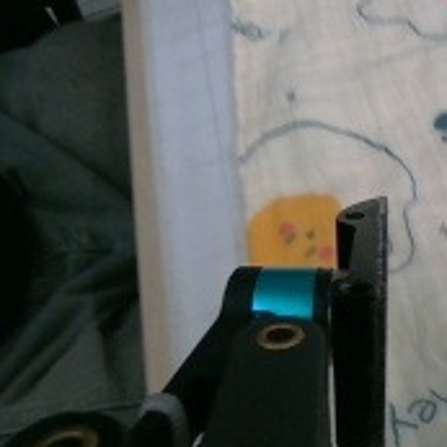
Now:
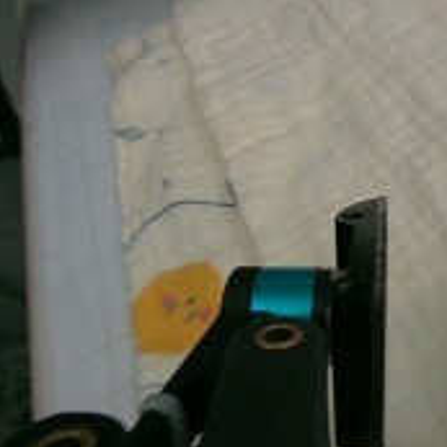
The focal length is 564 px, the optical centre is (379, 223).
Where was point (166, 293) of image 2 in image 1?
[285, 220]
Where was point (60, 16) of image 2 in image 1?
out of view
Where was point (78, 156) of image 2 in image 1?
[191, 43]
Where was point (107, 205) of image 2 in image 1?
[222, 107]
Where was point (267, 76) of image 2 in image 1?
out of view
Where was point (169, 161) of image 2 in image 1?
[293, 72]
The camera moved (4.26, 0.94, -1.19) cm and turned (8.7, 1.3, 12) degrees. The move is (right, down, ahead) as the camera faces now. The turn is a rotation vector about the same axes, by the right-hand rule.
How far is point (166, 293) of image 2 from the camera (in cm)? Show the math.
Same point in image 1: (285, 220)
Lens distortion: small
Without the rotation = (285, 220) rotated by (-8.7, -1.3, -12) degrees = (281, 327)
Parallax in x = 281 − 166 = 115 px
Pixels from centre = 281 − 379 = -98 px
Depth = (focal length × move right − pixels from centre × move ahead) ÷ parallax = (564 × 4.26 − (-98) × (-1.19)) ÷ 115 = (2402.64 − 116.62) ÷ 115 = 2286.02 ÷ 115 = 19.9 cm
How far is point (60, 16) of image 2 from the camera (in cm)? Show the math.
Same point in image 1: out of view, so can't triangulate
Depth ≈ 36.3 cm
